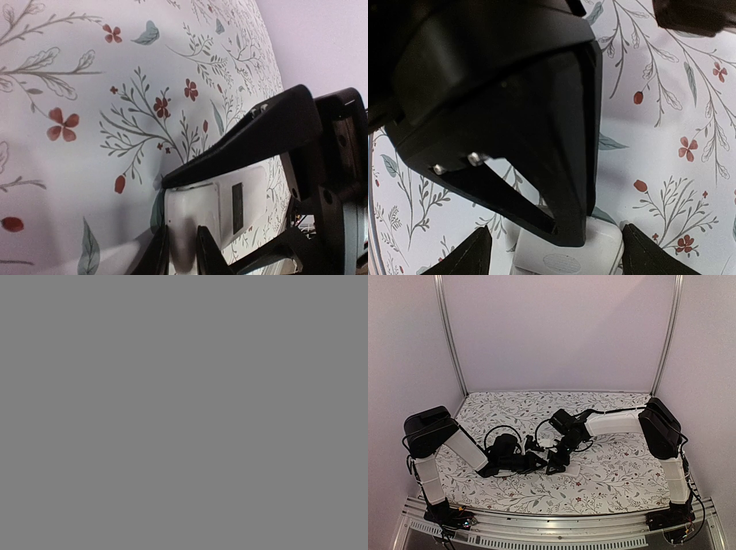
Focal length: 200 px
How much should the hand move up or down, in its own frame, to line up with the remote control at (197, 220)? Up by 0.005m.
how much do we shift the wrist sideways to center the fingers on the remote control at (197, 220) Right by 0.008m.
Distance the end effector must still advance to come level with the remote control at (197, 220)? About 0.007m.
